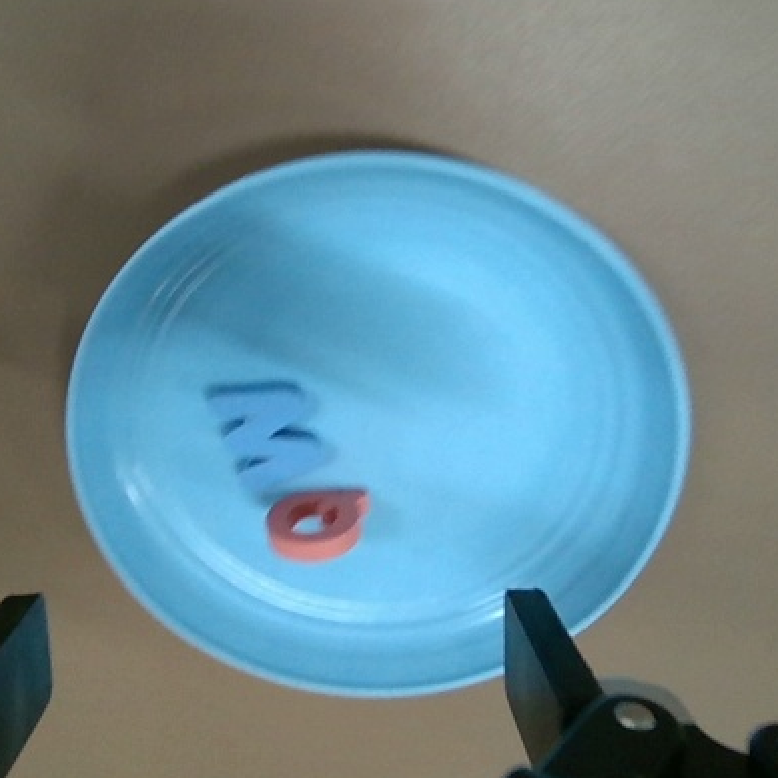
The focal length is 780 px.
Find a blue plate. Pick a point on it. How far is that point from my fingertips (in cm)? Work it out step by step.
Where the fingertips would meet: at (278, 600), depth: about 16.4 cm
Blue plate: at (402, 329), depth: about 25.2 cm
Ahead = object depth - fingertip depth = 25.2 - 16.4 = 8.8 cm
Right of the fingertips: about 3.4 cm
Down from the fingertips: about -5.6 cm
Distance = sqrt(ahead^2 + right^2 + down^2) = sqrt(8.8^2 + 3.4^2 + (-5.6)^2) = 11.0 cm
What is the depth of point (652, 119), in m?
0.228
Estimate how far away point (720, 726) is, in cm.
31.1
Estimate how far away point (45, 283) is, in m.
0.256
